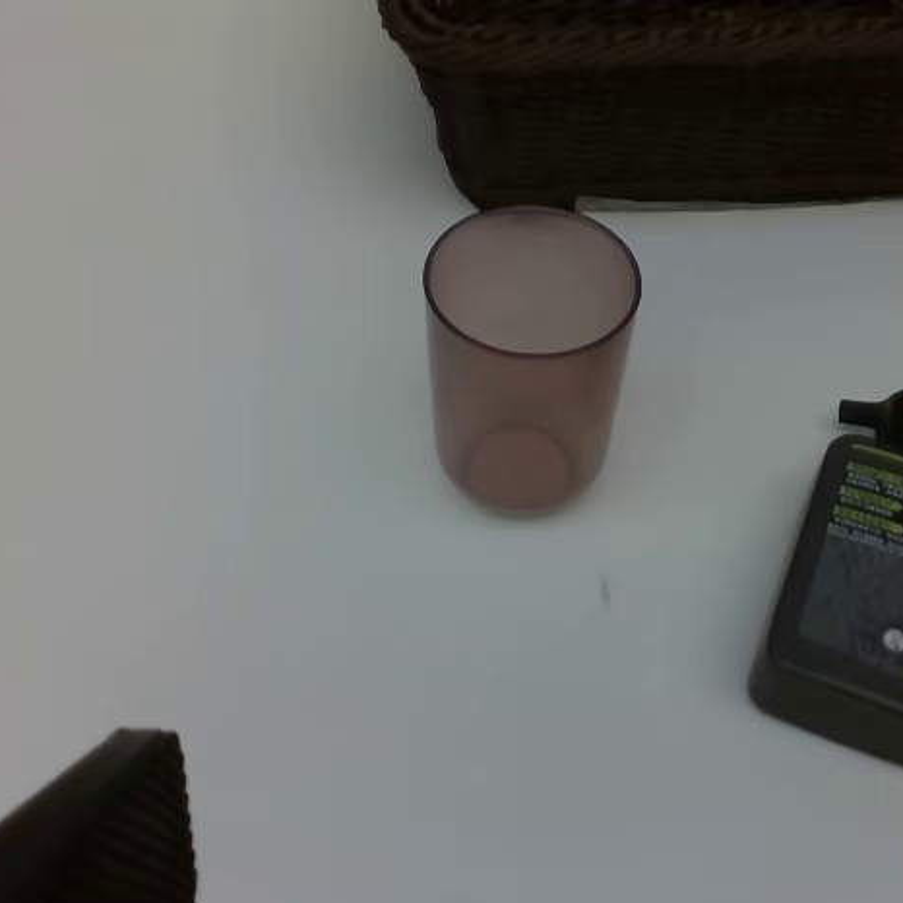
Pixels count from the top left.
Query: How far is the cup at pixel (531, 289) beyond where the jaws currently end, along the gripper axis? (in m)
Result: It's 0.303 meters.
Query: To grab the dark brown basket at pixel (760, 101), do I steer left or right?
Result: I'd say right.
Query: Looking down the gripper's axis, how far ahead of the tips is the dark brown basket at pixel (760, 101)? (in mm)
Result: That'd be 393 millimeters.
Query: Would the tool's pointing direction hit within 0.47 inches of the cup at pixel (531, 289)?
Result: no
